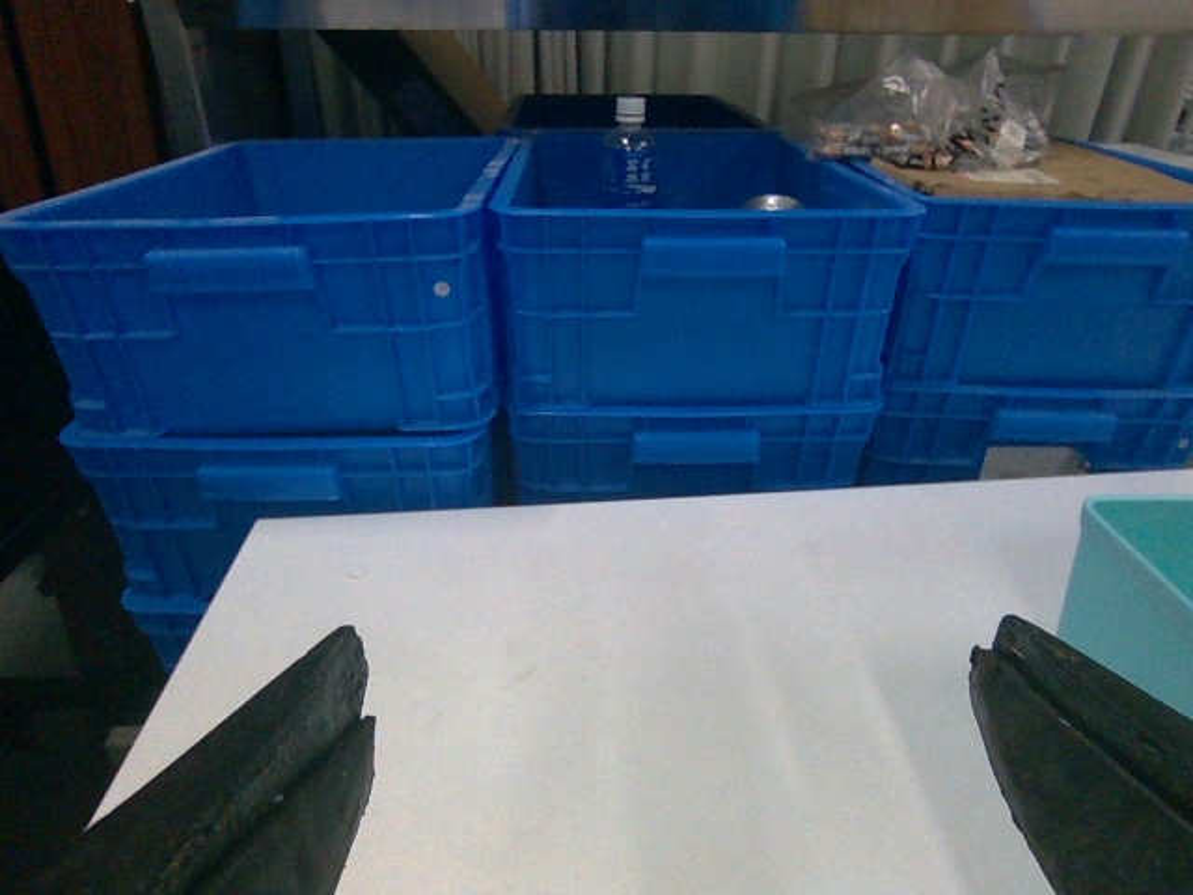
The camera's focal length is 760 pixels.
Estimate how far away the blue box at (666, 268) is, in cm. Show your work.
Real size ≈ 29.4 cm
Endpoints: (505, 271), (900, 264)
Size in the image = √((900 - 505)² + (271 - 264)²) = 395 px
Distance from the camera = focal length · real size / size in the image = 760 · 29.4 / 395 = 56.6 cm
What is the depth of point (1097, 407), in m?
0.661
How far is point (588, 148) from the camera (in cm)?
87.0
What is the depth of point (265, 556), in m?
0.524
